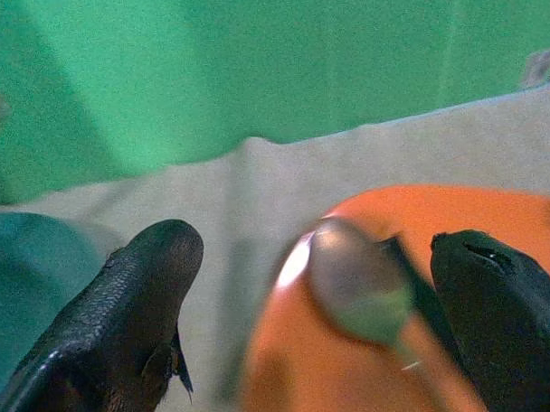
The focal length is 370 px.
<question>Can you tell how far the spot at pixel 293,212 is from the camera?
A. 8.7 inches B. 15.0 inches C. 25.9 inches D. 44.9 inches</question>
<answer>A</answer>
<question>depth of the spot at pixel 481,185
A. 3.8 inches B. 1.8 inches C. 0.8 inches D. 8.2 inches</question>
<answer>D</answer>
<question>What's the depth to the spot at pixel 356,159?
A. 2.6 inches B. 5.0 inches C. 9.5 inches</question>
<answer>C</answer>
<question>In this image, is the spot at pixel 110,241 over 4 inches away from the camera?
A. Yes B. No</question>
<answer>A</answer>
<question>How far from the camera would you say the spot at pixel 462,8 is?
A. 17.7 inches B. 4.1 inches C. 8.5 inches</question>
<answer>C</answer>
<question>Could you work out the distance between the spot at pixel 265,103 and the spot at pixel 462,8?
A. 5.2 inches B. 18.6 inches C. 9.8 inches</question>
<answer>A</answer>
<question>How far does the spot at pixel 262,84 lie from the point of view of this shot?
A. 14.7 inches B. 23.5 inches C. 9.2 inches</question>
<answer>C</answer>
